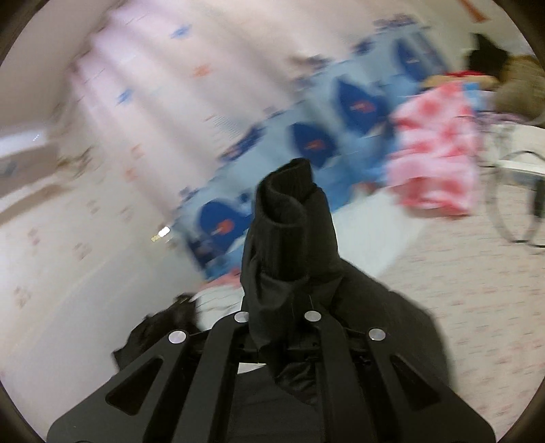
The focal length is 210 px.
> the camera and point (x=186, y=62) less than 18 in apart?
no
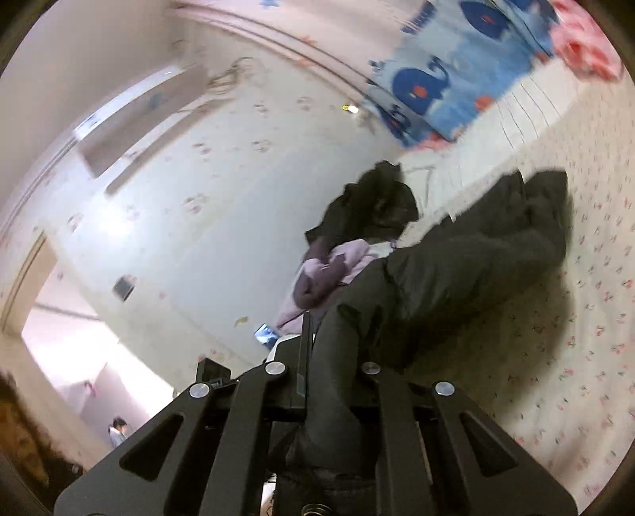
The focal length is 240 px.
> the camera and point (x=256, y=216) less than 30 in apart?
no
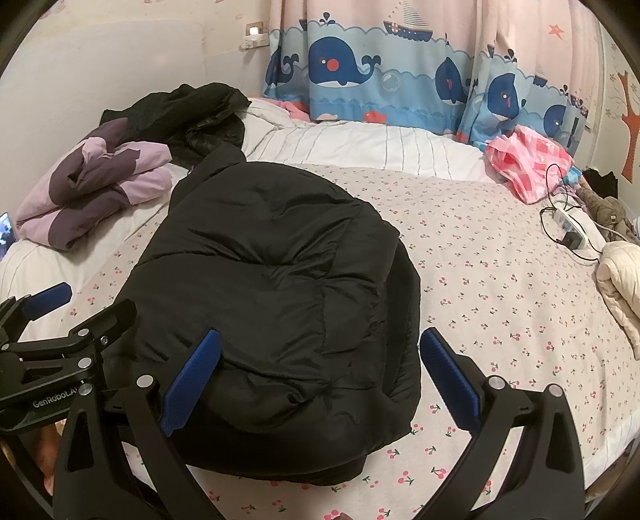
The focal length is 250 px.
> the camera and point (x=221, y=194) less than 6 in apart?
no
